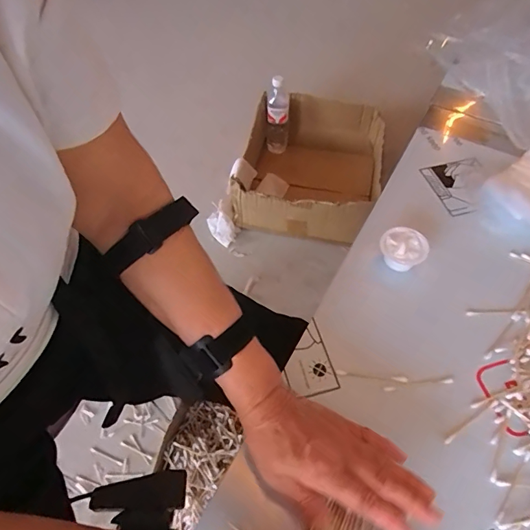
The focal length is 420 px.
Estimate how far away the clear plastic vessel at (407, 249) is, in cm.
50.3
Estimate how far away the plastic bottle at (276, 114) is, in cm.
122.3
